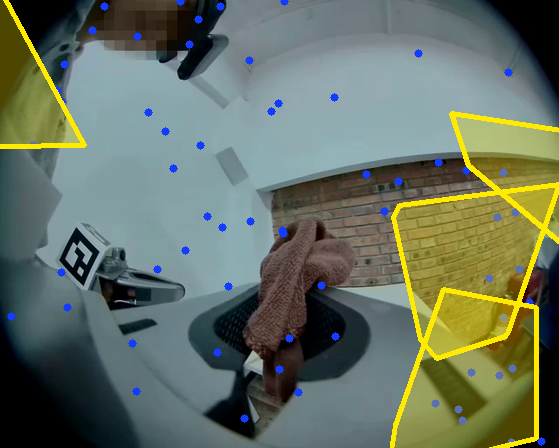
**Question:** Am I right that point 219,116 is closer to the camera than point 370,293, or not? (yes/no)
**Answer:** No.

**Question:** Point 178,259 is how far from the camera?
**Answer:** Close to 51.4 centimetres.

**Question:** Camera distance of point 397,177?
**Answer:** Roughly 62.9 centimetres.

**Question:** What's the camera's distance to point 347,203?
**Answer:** Roughly 75.8 centimetres from the viewpoint.

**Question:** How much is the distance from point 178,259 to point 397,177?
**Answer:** The distance is about 126.8 centimetres.

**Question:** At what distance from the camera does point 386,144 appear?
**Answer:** It's 54.2 centimetres away.

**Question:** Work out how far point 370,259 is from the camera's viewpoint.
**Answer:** Maybe 66.3 centimetres.

